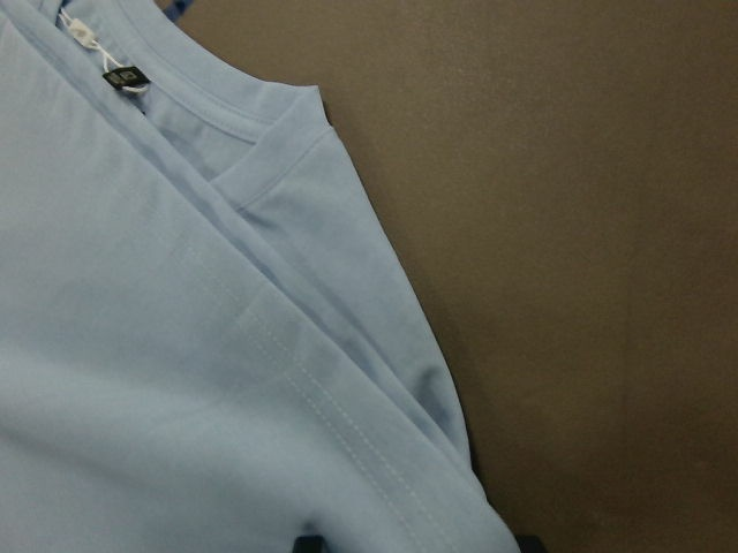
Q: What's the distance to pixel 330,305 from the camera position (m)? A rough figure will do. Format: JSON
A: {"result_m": 0.18}
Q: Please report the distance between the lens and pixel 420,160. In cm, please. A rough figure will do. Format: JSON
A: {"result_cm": 18}
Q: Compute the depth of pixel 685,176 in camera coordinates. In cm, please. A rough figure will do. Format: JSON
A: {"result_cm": 15}
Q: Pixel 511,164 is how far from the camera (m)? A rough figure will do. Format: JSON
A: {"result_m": 0.17}
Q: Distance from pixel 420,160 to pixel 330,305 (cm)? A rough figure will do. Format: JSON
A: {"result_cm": 6}
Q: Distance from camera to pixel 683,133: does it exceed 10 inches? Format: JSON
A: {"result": false}
